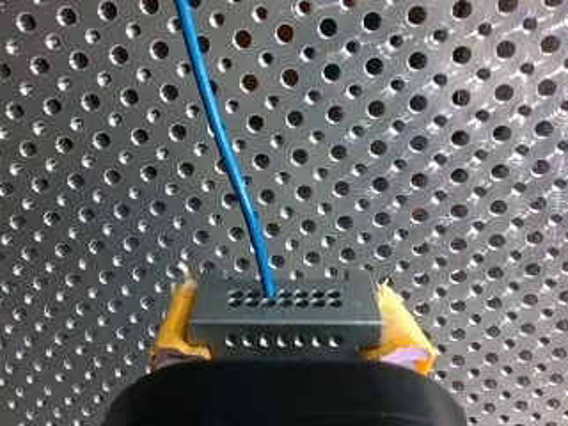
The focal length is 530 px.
<question>How much farther from the viewer is the point at <547, 313> than the point at <400, 63>? Give it in mm.</question>
<answer>59</answer>
<question>distance camera the point at <36, 116>
Give it in mm.</question>
<answer>272</answer>
<question>what is distance of the perforated desk at <474, 178> to the camera
Give it in mm.</question>
<answer>279</answer>
<question>The point at <102, 38> is less than 160 mm from camera, true?</question>
<answer>no</answer>
